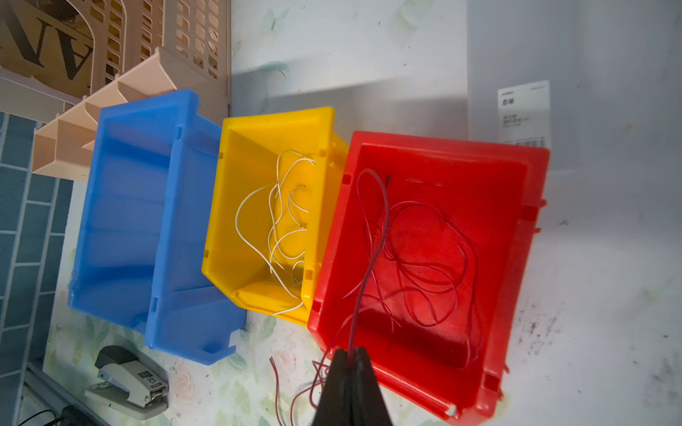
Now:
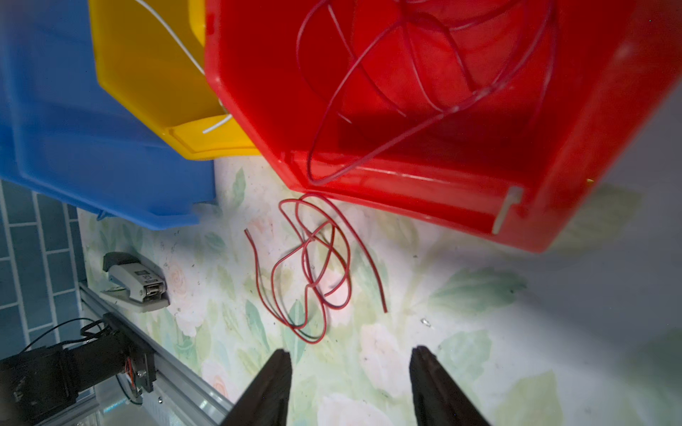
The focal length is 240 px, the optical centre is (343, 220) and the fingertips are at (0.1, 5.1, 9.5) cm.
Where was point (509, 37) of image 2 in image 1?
[451, 299]
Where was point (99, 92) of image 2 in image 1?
[196, 273]
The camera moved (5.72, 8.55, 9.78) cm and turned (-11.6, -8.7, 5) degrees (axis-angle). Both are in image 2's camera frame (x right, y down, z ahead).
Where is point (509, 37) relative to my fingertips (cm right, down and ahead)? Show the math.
Same point in image 1: (451, 299)
Lens distortion: small, but non-square pixels can throw off triangulation
Depth ≈ 10.1 cm
Right of the camera ≈ 7.0 cm
Down from the camera ≈ -7.2 cm
From the fingertips = (right, down, depth) - fingertips = (7.0, -7.2, 10.1) - (0.1, 5.1, 9.5) = (6.9, -12.3, 0.6) cm
If I closed now, would that point be between the fingertips? no
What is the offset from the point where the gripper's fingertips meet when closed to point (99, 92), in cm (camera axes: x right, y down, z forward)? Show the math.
Same point in image 1: (196, 273)
Lens distortion: small
Without the rotation = (196, 273) rotated by (11.6, 8.7, -5) degrees = (248, 231)
Parallax in x = 248 - 99 = 149 px
Pixels from centre = 248 - 343 = -95 px
Depth = (focal length · move right - pixels from centre · move ahead) / parallax = (240 · 5.72 - (-95) · 9.78) / 149 = (1372.8 - (-929.1)) / 149 = 2301.9 / 149 = 15.4 cm
Right of the camera ≈ -15.8 cm
Down from the camera ≈ -7.7 cm
From the fingertips = (right, down, depth) - fingertips = (-15.8, -7.7, 15.4) - (0.1, 5.1, 9.5) = (-15.9, -12.8, 5.9) cm
If I closed now, would that point be between the fingertips? no
